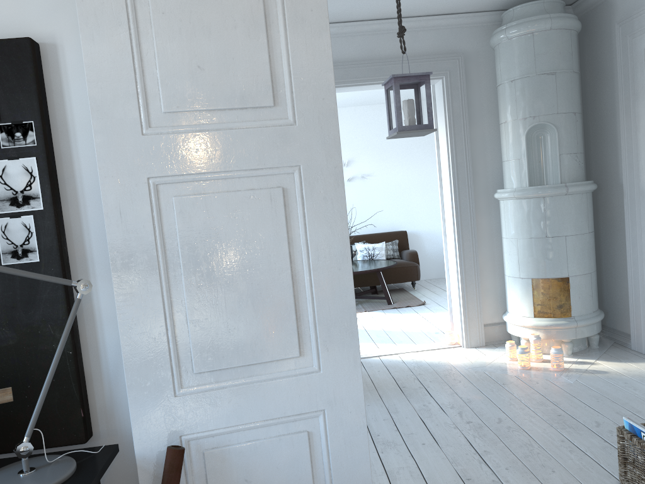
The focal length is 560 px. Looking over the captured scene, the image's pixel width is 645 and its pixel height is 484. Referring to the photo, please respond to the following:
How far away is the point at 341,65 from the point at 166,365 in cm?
362

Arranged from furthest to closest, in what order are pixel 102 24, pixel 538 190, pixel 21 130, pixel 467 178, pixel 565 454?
pixel 467 178 > pixel 538 190 > pixel 565 454 > pixel 21 130 > pixel 102 24

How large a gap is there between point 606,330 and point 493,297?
98 cm

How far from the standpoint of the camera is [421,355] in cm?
480

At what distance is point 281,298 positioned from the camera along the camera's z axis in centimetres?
160

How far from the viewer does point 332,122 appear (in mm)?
1602

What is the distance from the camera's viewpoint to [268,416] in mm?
1612

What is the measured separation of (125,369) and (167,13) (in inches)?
37.7

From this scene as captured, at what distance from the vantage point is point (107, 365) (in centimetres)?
168

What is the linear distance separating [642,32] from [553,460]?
300cm

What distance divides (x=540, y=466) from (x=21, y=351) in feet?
7.72

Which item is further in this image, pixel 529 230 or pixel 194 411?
pixel 529 230

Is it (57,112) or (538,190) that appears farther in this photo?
(538,190)

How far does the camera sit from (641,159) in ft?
13.3

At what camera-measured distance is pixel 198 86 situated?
4.95 ft

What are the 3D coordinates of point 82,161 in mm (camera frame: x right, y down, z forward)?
(-701, -264, 1630)

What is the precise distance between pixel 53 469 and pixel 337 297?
0.86 m

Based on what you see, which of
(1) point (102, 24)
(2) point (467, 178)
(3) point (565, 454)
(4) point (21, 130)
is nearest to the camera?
(1) point (102, 24)

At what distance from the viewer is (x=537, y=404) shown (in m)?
3.49

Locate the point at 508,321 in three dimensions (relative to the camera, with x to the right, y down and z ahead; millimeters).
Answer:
(1530, 567, 4606)

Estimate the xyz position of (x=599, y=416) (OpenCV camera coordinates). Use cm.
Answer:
(160, 95, 323)

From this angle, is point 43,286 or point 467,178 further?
point 467,178

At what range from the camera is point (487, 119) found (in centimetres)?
478
